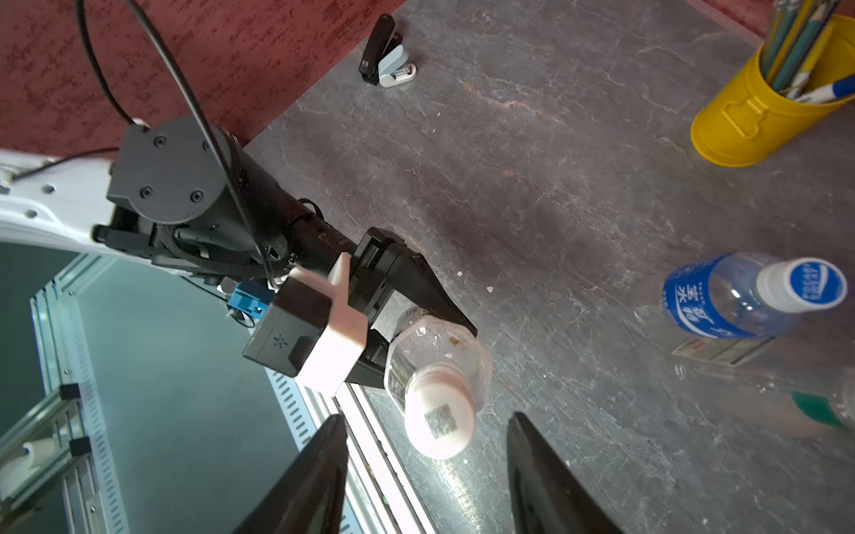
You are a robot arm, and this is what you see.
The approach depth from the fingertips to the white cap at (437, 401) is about 0.024 metres.
